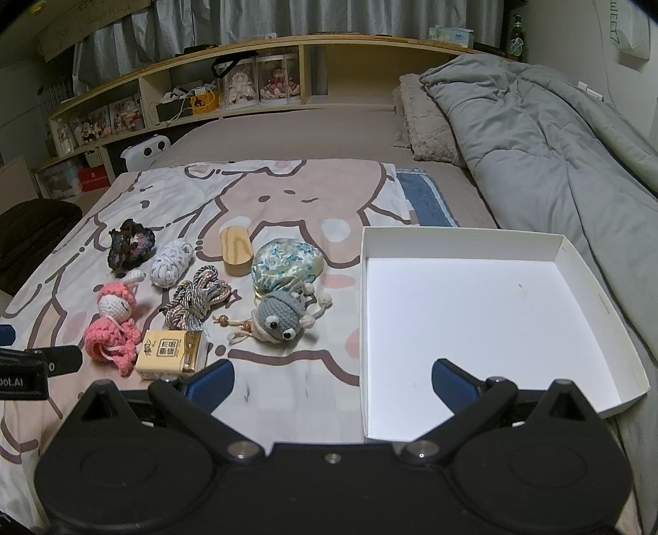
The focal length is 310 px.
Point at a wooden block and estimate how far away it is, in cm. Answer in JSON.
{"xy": [236, 248], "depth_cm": 41.3}
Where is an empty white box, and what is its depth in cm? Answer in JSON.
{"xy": [579, 266], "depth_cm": 32.8}
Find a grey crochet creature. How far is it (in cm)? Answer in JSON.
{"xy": [279, 315], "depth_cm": 29.8}
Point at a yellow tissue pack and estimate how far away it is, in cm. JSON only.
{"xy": [171, 350], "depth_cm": 27.7}
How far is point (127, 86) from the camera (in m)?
0.988
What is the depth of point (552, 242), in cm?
37.4
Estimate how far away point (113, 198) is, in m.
0.565
